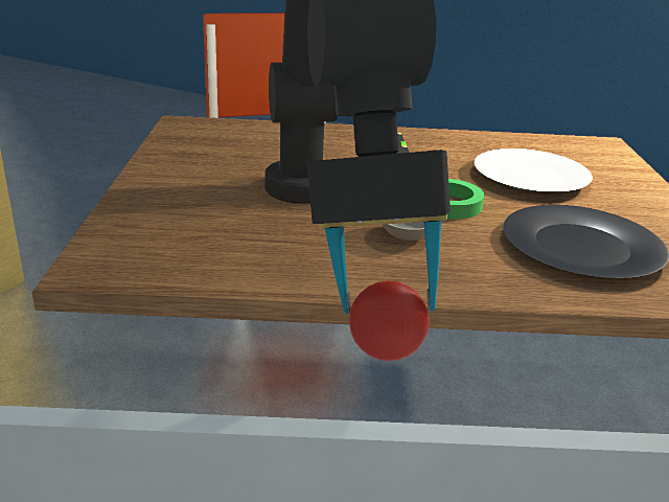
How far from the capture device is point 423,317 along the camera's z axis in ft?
2.135

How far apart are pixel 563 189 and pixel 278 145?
53.5 cm

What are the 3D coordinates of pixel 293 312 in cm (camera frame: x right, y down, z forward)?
(-5.1, 7.6, 87.8)

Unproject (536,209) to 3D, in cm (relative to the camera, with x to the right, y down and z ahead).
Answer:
(32.3, -6.6, 112.4)

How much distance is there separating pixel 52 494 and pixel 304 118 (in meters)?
0.692

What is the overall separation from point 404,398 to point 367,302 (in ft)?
4.381

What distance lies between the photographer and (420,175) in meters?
0.624

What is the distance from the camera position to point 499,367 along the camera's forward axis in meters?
2.071

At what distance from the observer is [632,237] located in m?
1.059

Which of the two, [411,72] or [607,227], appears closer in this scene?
[411,72]

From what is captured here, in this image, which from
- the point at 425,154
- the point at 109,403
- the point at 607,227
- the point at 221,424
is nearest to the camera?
the point at 221,424

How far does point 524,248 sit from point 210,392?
115.7 cm

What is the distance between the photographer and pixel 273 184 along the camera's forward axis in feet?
3.715

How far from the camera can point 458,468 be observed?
52.8cm

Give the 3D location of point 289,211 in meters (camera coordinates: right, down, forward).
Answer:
(-0.071, -0.061, 1.104)

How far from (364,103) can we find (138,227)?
0.524m

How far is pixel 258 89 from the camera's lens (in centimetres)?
235.5

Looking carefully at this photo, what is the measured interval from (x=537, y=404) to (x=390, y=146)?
1.479 metres

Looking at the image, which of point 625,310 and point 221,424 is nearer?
point 221,424

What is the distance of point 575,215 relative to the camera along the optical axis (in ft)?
3.666

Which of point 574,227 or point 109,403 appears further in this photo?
point 109,403

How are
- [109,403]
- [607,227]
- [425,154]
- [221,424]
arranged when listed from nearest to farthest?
[221,424] < [425,154] < [607,227] < [109,403]

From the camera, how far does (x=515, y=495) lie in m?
0.541
